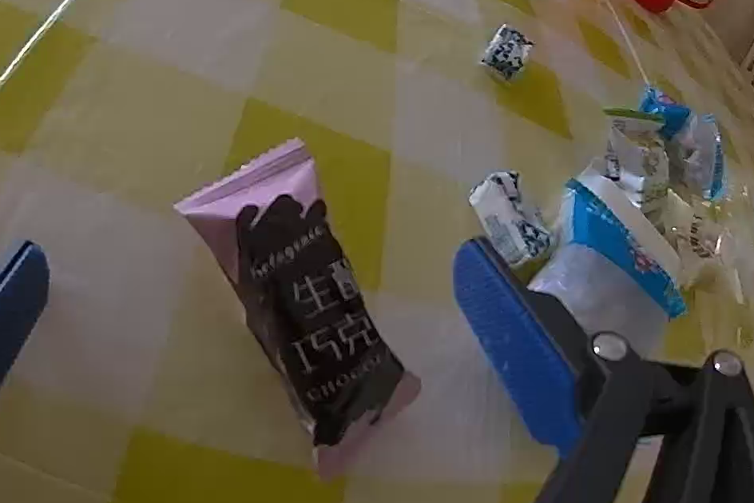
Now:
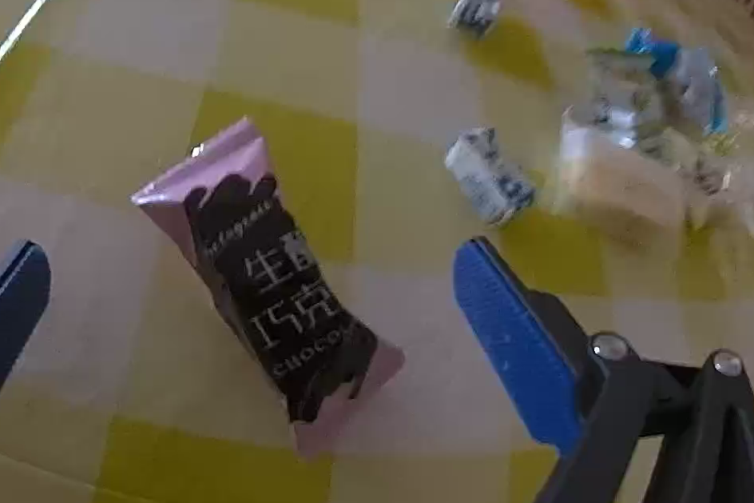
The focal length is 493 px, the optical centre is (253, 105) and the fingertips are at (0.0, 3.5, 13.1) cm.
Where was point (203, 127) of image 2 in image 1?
[246, 139]
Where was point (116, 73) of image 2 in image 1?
[157, 71]
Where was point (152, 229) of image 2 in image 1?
[192, 240]
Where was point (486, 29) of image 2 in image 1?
[515, 72]
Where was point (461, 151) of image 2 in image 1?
[487, 192]
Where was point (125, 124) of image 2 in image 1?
[166, 125]
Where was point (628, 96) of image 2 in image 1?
[640, 159]
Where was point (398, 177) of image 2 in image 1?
[426, 209]
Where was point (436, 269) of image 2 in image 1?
[446, 285]
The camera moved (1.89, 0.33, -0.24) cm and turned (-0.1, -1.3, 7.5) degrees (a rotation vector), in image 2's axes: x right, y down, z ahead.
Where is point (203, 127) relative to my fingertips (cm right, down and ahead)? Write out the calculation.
Same point in image 1: (246, 139)
Lens distortion: small
Corrected for the turn = (246, 139) rotated by (0.1, 1.3, -7.5) degrees = (262, 138)
Shift in x = 262 - 203 = 59 px
Pixels from centre = 262 - 253 = 9 px
Depth = (focal length * move right - pixels from centre * move ahead) / shift = (493 * 1.89 - 9 * (-0.24)) / 59 = (931.77 - (-2.16)) / 59 = 933.93 / 59 = 15.8 cm
Right of the camera = (x - centre x) * depth / focal length = (203 - 253) * 15.8 / 493 = -1.6 cm
Down from the camera = (y - centre y) * depth / focal length = (127 - 105) * 15.8 / 493 = 0.7 cm
From the fingertips = (right, down, depth) - fingertips = (-1.6, 0.7, 15.8) - (0.0, 3.5, 13.1) = (-1.6, -2.8, 2.7) cm
Is that point where the fingertips would close? no
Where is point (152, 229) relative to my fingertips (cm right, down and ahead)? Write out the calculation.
Same point in image 1: (192, 240)
Lens distortion: small
Corrected for the turn = (192, 240) rotated by (0.1, 1.3, -7.5) degrees = (221, 245)
Shift in x = 221 - 152 = 69 px
Pixels from centre = 221 - 253 = -32 px
Depth = (focal length * move right - pixels from centre * move ahead) / shift = (493 * 1.89 - (-32) * (-0.24)) / 69 = (931.77 - 7.68) / 69 = 924.09 / 69 = 13.4 cm
Right of the camera = (x - centre x) * depth / focal length = (152 - 253) * 13.4 / 493 = -2.7 cm
Down from the camera = (y - centre y) * depth / focal length = (229 - 105) * 13.4 / 493 = 3.4 cm
From the fingertips = (right, down, depth) - fingertips = (-2.7, 3.4, 13.4) - (0.0, 3.5, 13.1) = (-2.7, -0.1, 0.3) cm
Is that point where the fingertips would close? maybe
